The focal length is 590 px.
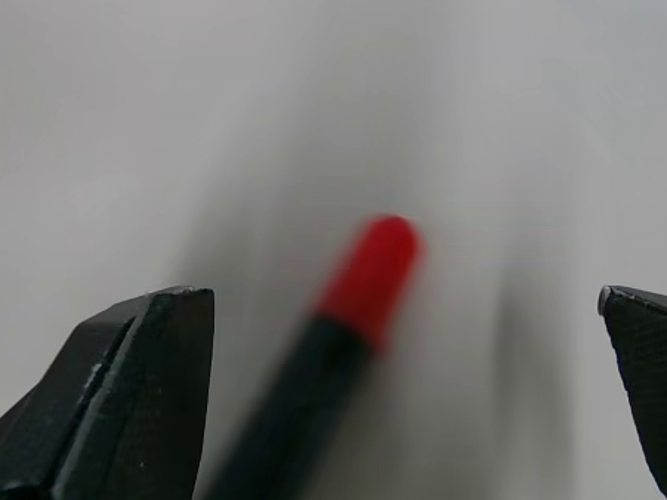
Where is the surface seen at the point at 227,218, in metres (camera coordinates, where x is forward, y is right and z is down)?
(0.156, -0.028, -0.009)

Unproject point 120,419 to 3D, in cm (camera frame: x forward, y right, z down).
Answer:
(6.2, -2.2, 1.8)

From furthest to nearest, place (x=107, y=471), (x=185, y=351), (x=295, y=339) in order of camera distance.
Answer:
(x=295, y=339) > (x=185, y=351) > (x=107, y=471)

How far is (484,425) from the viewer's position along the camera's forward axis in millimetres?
129

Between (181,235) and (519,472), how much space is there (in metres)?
0.099

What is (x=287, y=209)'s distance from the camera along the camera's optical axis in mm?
157

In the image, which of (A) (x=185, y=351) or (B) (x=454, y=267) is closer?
(A) (x=185, y=351)

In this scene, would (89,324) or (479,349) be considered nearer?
(89,324)

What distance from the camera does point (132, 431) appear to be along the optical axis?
0.208 feet

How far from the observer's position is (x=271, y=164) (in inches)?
6.43

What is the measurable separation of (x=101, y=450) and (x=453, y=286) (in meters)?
0.103

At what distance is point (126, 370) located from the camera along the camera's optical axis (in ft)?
0.217

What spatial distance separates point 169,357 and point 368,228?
3.27 inches

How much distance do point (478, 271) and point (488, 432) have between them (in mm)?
40

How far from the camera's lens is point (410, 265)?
145mm

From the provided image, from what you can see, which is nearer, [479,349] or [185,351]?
[185,351]

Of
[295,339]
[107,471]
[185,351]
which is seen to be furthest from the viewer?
[295,339]

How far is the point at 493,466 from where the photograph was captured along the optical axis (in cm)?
12.4

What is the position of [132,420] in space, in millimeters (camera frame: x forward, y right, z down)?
(63, -22, 18)

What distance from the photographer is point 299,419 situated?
12.2 centimetres

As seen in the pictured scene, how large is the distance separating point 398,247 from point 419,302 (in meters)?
0.014

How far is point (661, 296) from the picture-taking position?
0.293ft

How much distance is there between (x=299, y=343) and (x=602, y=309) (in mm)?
65
